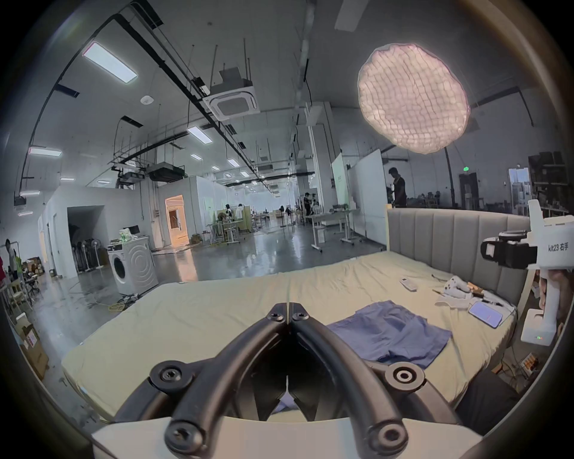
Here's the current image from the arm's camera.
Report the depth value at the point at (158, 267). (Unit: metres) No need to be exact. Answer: 3.6 m
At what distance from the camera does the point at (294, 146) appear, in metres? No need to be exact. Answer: 7.4 m
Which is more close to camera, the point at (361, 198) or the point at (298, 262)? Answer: the point at (298, 262)
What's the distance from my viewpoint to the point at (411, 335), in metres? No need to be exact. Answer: 0.4 m
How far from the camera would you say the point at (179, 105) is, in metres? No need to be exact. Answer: 3.9 m
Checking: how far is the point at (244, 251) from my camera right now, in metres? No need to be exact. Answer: 4.4 m
